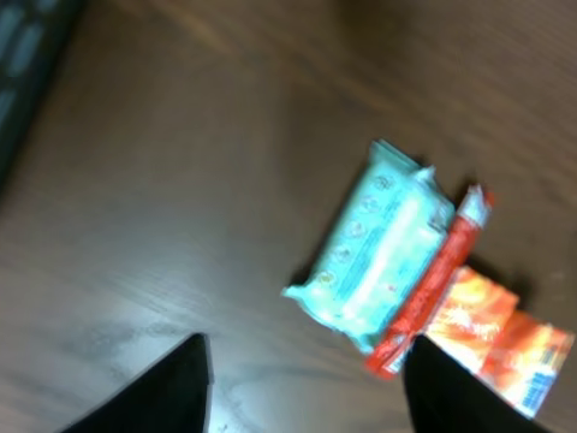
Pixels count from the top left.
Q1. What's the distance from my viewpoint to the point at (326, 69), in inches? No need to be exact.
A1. The point at (326, 69) sits about 11 in away.

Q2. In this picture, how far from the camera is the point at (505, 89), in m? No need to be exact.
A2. Roughly 0.28 m.

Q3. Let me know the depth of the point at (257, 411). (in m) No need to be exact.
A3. It's roughly 0.28 m from the lens.

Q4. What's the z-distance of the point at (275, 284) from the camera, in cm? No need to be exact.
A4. Close to 27 cm.

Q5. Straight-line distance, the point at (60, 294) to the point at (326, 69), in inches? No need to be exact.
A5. Around 9 in.

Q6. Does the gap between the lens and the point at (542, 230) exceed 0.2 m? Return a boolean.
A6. true

